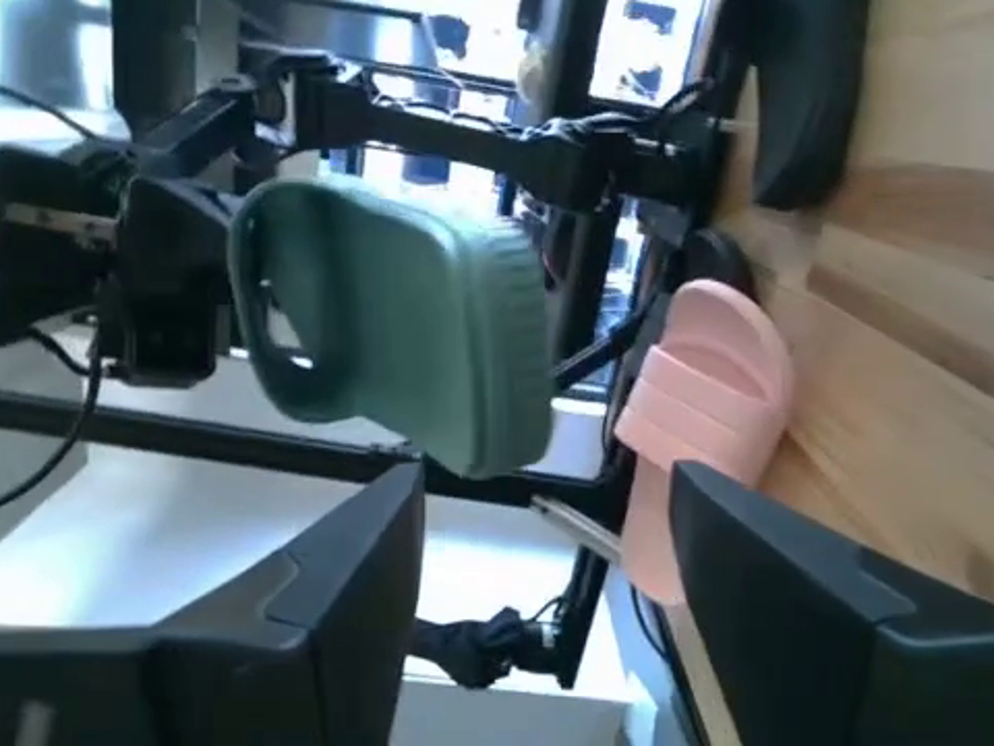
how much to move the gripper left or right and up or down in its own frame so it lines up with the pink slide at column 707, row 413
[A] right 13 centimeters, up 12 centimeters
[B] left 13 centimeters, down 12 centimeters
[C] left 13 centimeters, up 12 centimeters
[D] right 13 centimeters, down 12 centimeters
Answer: D
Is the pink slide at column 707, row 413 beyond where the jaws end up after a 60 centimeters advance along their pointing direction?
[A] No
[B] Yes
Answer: A
